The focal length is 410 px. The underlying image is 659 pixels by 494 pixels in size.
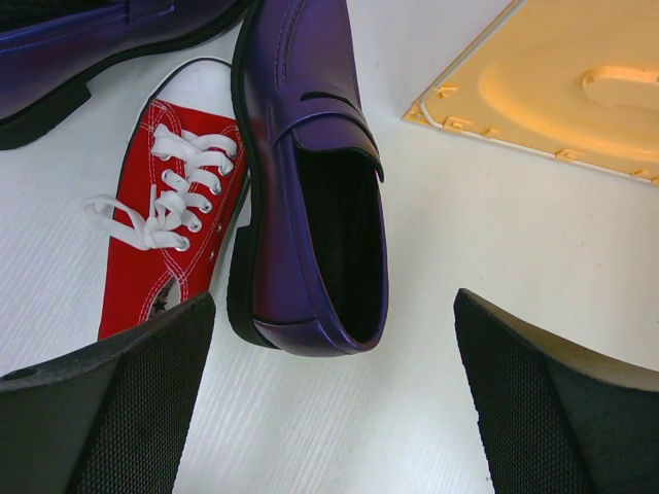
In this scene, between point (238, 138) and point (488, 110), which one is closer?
point (238, 138)

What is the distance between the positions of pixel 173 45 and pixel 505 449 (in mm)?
347

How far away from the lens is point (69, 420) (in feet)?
0.23

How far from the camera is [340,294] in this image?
0.923ft

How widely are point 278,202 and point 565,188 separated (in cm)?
32.2

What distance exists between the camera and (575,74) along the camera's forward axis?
29.7cm

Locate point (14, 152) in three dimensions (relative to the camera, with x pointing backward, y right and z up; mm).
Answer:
(-292, -234, 70)

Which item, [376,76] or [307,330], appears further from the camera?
[376,76]

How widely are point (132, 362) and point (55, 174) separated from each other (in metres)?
0.28

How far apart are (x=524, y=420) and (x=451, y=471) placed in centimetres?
30.3

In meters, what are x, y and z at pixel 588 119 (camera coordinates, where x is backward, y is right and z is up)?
(-0.356, 0.225, 0.115)

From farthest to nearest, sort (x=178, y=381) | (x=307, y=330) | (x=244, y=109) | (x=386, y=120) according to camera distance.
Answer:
(x=386, y=120) > (x=244, y=109) > (x=307, y=330) > (x=178, y=381)

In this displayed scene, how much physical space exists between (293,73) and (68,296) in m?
0.23

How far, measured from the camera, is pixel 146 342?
0.10 meters

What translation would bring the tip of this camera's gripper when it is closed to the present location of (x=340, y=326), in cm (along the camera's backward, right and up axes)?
(-7.4, 0.4, -2.4)

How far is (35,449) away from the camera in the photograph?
0.06 metres

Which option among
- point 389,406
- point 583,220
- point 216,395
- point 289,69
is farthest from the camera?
point 583,220

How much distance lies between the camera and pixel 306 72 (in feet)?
0.83

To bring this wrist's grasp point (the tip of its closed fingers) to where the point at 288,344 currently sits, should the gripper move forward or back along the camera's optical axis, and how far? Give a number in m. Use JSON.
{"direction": "forward", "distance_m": 0.098}

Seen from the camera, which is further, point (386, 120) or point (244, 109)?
point (386, 120)

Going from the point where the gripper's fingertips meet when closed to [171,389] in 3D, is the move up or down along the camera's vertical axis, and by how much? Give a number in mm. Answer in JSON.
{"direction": "down", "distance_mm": 21}

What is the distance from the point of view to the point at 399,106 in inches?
14.73

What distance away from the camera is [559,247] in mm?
402

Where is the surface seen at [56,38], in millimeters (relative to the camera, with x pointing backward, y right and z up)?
(-242, -169, 127)

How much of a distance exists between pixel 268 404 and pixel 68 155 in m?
0.24

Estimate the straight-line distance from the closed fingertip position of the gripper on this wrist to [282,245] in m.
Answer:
0.09

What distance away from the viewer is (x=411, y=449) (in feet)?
1.12
